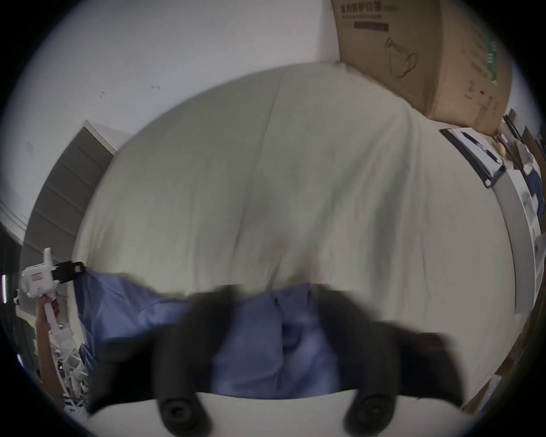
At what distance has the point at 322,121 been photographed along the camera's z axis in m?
0.24

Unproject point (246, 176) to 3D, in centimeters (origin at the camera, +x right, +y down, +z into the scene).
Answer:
(-3.8, -6.0, 22.1)

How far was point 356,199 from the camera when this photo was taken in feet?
0.55

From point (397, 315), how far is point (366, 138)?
0.24 metres

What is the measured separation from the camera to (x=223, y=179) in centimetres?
23.0

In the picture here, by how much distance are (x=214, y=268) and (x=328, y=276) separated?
121 mm

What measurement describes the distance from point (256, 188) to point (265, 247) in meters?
0.08

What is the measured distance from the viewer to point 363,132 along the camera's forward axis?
0.21 metres

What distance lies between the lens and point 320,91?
1.018 ft

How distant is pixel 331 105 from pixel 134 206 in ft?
1.58

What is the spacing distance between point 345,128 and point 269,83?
366 millimetres

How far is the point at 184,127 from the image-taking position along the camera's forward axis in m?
0.39

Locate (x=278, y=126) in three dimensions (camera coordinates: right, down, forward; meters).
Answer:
(0.010, -0.167, 0.264)

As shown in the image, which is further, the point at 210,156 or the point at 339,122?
the point at 210,156

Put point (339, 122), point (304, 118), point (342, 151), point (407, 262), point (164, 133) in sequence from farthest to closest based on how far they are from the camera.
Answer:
1. point (164, 133)
2. point (304, 118)
3. point (339, 122)
4. point (342, 151)
5. point (407, 262)

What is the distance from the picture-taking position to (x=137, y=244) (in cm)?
22.2

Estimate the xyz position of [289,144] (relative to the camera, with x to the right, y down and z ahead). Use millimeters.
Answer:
(26, -114, 233)

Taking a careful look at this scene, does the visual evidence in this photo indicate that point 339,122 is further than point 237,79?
No

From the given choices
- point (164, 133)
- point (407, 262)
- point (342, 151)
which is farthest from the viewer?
point (164, 133)

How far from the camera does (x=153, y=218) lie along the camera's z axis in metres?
0.24

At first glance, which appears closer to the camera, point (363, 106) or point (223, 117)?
point (363, 106)

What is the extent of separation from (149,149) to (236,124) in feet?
1.16

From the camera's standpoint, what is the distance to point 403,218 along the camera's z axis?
5.67 inches
